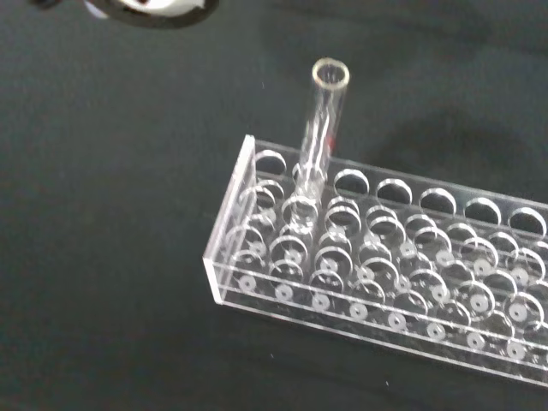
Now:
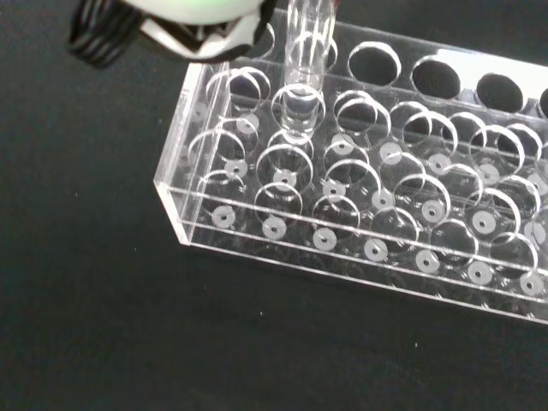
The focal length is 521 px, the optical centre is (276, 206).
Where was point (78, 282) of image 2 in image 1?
[143, 329]
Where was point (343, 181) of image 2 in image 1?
[335, 260]
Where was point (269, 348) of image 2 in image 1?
[278, 382]
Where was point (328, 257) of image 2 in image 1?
[323, 315]
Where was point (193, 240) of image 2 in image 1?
[225, 299]
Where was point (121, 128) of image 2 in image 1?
[177, 219]
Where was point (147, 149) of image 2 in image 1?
[195, 233]
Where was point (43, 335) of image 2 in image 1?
[117, 366]
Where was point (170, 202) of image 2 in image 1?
[212, 272]
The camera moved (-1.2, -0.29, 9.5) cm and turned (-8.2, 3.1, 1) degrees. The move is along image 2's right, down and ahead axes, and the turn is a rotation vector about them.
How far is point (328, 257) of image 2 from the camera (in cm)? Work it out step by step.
Match in image 1: (323, 315)
Lens distortion: small
Without the rotation = (323, 315) rotated by (8.2, -3.1, -1) degrees = (295, 238)
Shift in x = 295 - 328 = -33 px
Pixels from centre = 295 - 276 = 19 px
Depth = (focal length * move right - pixels from centre * move ahead) / shift = (521 * (-1.2) - 19 * 9.5) / (-33) = (-625.2 - 180.5) / (-33) = -805.7 / (-33) = 24.4 cm
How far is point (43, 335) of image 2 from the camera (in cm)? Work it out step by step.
Match in image 1: (117, 366)
Lens distortion: small
Without the rotation = (117, 366) rotated by (8.2, -3.1, -1) degrees = (94, 292)
Shift in x = 94 - 43 = 51 px
Pixels from centre = 94 - 276 = -182 px
Depth = (focal length * move right - pixels from centre * move ahead) / shift = (521 * (-1.2) - (-182) * 9.5) / 51 = (-625.2 - (-1729)) / 51 = 1103.8 / 51 = 21.6 cm
